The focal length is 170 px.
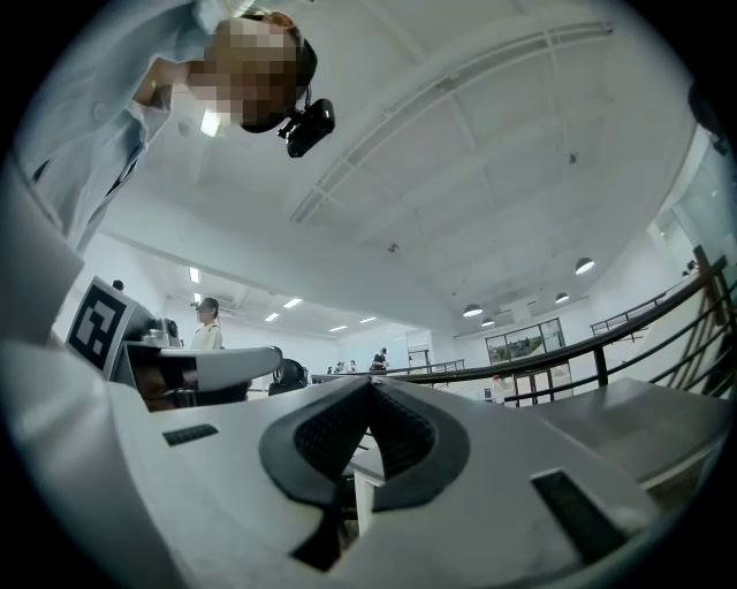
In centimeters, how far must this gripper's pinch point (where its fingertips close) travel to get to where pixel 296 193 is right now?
278.9

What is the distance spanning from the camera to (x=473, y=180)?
2.261 meters

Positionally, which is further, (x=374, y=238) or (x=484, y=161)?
(x=374, y=238)

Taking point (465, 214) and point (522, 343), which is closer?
point (465, 214)

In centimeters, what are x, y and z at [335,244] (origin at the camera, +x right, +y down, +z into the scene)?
(-65.7, -86.0, 320.3)

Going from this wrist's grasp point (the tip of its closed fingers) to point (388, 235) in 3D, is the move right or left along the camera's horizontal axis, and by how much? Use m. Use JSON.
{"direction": "right", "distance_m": 0.378}

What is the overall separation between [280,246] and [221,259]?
87.3 centimetres

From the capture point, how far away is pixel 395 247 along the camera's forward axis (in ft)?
8.901

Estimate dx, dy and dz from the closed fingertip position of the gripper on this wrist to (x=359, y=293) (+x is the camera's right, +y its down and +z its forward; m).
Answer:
(-0.198, 0.029, 3.281)

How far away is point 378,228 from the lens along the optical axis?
3098mm

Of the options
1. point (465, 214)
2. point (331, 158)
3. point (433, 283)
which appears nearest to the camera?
point (331, 158)

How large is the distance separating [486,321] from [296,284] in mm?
6614

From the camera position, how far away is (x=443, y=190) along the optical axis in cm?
246.9

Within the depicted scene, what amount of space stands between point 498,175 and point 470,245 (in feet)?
5.932

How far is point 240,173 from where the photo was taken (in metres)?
1.865

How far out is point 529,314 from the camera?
4.946 meters

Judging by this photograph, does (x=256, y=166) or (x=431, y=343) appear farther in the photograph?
(x=431, y=343)

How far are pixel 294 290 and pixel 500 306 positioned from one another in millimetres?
6940

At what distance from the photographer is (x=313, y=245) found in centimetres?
287.6

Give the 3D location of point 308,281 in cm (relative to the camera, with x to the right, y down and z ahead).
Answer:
(-99.1, -13.5, 267.5)

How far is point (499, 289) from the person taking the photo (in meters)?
5.281

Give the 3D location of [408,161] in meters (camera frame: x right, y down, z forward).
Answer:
(0.526, -1.783, 2.069)

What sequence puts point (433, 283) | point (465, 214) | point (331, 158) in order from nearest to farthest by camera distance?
1. point (331, 158)
2. point (465, 214)
3. point (433, 283)

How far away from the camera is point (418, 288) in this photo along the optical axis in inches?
197.36

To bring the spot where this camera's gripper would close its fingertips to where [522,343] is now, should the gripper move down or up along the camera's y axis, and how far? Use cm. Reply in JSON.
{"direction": "down", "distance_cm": 209.4}

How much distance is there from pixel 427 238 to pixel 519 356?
6256mm

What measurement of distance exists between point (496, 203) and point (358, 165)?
258.5 centimetres
